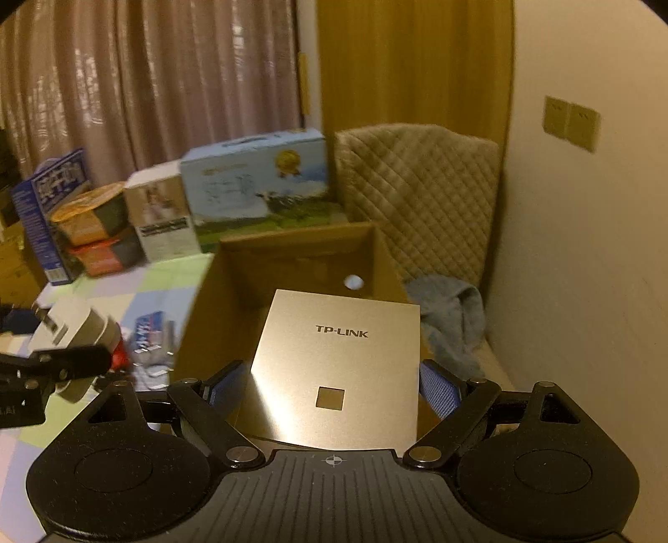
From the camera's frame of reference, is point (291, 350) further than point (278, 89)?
No

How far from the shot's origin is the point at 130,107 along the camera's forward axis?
1.027 m

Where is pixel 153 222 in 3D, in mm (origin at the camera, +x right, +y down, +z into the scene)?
(-352, -131, 532)

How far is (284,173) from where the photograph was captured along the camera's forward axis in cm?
53.2

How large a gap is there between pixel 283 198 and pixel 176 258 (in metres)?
0.257

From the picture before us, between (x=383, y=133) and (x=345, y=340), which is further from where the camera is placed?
(x=383, y=133)

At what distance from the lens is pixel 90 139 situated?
1115 millimetres

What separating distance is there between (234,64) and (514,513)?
60.35 inches

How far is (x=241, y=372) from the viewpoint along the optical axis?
12.6 centimetres

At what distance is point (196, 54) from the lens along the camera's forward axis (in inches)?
39.86

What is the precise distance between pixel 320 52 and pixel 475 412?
0.691 m

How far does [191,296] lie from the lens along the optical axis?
0.498 m

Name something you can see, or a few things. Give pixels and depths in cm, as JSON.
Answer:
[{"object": "red toy", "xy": [121, 359], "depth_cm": 36.3}, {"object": "blue cloth", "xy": [451, 318], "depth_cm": 72.8}, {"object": "adapter", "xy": [71, 334], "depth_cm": 13.1}, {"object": "blue packet", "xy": [146, 334], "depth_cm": 39.0}, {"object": "quilted chair", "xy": [418, 196], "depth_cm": 68.8}, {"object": "gold TP-LINK panel", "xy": [338, 368], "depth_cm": 13.4}]

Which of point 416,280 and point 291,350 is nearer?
point 291,350

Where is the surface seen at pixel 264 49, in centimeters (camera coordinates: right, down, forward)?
(-30.8, -108.1, 108.4)

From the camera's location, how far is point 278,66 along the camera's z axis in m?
1.144

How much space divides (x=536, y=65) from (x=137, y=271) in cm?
101.1

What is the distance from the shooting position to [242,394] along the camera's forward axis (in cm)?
12.4
